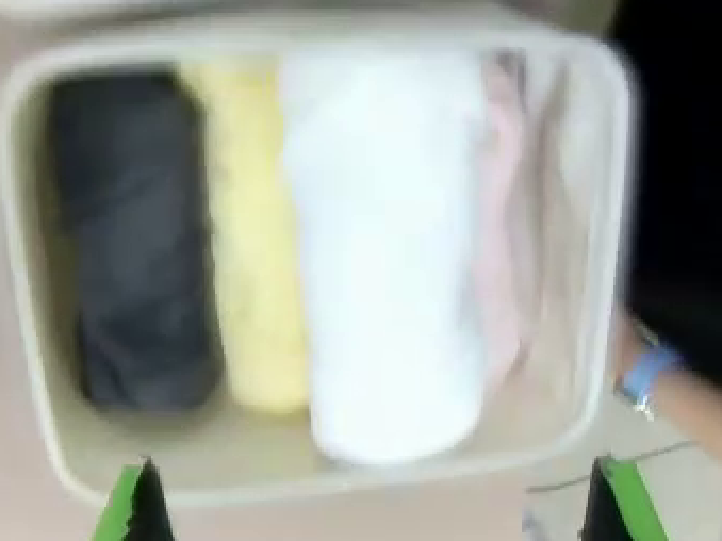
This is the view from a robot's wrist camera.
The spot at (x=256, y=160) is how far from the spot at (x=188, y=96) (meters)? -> 0.046 m
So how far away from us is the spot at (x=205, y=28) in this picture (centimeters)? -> 29.8 cm
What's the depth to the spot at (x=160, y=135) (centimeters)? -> 35.1 cm
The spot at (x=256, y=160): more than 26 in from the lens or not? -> no
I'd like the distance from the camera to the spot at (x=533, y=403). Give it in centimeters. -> 42.5 cm
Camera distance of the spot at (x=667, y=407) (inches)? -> 21.4 in
